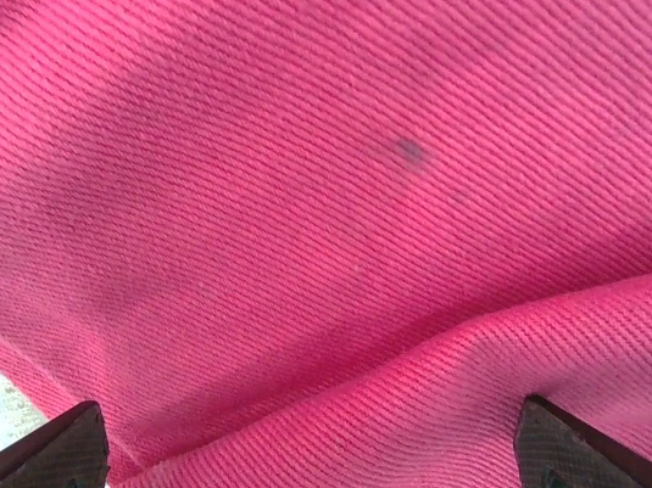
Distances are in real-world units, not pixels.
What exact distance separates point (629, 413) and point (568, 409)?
0.038 feet

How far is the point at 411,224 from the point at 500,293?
0.078 feet

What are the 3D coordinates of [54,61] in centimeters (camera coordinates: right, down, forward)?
(-4.7, -3.2, 8.1)

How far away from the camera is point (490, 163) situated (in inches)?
3.55

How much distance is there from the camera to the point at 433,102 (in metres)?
0.087

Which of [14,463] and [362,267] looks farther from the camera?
[362,267]

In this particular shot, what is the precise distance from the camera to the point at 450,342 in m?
0.093

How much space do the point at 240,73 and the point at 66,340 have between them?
0.221ft

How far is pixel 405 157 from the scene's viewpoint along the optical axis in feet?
0.295

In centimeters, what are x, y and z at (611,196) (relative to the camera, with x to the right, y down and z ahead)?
(5.3, -0.9, 9.2)

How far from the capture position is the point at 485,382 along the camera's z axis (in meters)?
0.093

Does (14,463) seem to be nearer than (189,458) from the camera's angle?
Yes

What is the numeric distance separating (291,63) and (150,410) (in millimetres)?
78

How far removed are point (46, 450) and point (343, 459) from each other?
0.173 ft

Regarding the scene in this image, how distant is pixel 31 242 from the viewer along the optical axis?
0.091m

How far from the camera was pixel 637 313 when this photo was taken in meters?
0.088

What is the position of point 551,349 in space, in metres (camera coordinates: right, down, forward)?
(0.042, 0.020, 0.090)

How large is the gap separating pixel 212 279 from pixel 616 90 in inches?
3.22

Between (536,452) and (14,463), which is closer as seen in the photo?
(14,463)

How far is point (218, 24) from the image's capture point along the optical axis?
0.080 metres

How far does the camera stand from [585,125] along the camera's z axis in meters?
0.088
